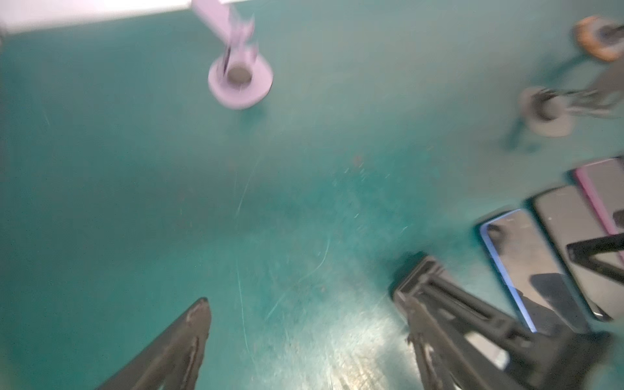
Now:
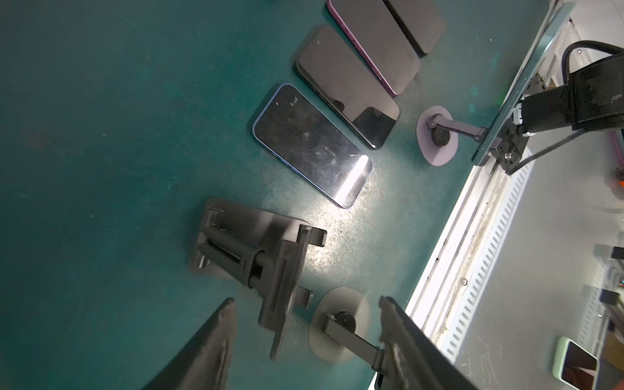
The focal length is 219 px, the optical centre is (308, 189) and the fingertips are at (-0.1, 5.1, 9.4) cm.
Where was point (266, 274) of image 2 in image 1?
[532, 344]
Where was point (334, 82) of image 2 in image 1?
[566, 233]
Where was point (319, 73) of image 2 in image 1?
[554, 218]
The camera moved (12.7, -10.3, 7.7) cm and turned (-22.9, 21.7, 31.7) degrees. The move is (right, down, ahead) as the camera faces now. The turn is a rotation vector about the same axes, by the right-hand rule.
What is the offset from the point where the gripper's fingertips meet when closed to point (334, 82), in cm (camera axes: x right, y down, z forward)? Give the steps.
In image 1: (566, 233)
Lens distortion: small
With the camera's turn undone = (566, 233) rotated by (22.9, -21.7, -31.7) degrees = (409, 50)
Disparity in x = 409 - 334 = 75 px
Pixels from centre = 409 - 308 = 101 px
Depth = (focal length × move right - pixels from centre × move ahead) / disparity = (219 × 12.7 - 101 × 7.7) / 75 = (2781.3 - 777.7) / 75 = 2003.6 / 75 = 26.7 cm
Right of the camera ≈ 3.1 cm
Down from the camera ≈ -12.2 cm
Offset = (right, down, depth) - fingertips = (3.1, -12.2, 26.7) - (-0.1, 5.1, 9.4) = (3.2, -17.3, 17.3) cm
If I closed now, would that point be between the fingertips? no
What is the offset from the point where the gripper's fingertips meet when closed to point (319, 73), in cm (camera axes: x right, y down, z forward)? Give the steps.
In image 1: (554, 218)
Lens distortion: small
With the camera's turn undone = (554, 218) rotated by (22.9, -21.7, -31.7) degrees = (399, 41)
Disparity in x = 399 - 319 = 80 px
Pixels from centre = 399 - 308 = 91 px
Depth = (focal length × move right - pixels from centre × move ahead) / disparity = (219 × 12.7 - 91 × 7.7) / 80 = (2781.3 - 700.7) / 80 = 2080.6 / 80 = 26.0 cm
Right of the camera ≈ 1.3 cm
Down from the camera ≈ -12.9 cm
Offset = (right, down, depth) - fingertips = (1.3, -12.9, 26.0) - (-0.1, 5.1, 9.4) = (1.4, -18.0, 16.6) cm
If I closed now, would that point be between the fingertips? no
